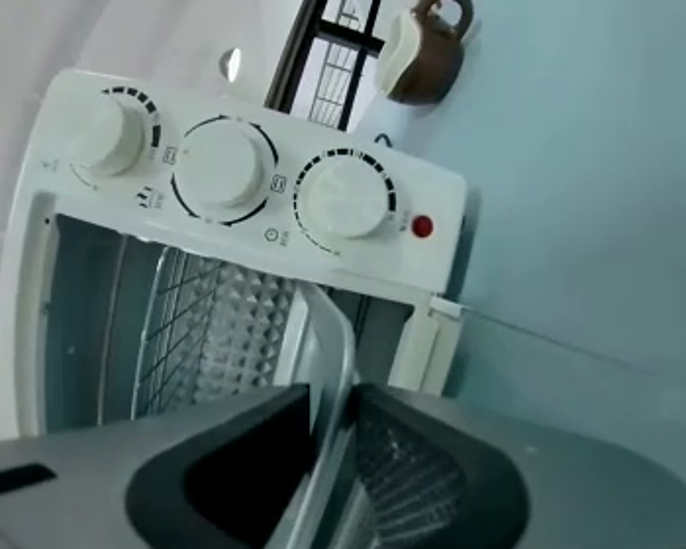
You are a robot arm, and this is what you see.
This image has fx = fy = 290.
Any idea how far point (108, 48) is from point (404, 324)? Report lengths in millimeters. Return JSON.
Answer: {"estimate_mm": 4434}
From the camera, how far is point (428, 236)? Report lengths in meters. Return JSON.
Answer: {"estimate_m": 0.158}
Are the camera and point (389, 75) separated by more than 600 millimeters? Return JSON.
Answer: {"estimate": false}
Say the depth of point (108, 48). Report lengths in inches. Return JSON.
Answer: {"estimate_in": 91.4}
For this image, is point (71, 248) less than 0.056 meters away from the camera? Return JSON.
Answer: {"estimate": false}
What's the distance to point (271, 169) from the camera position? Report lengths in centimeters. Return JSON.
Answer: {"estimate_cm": 13.5}
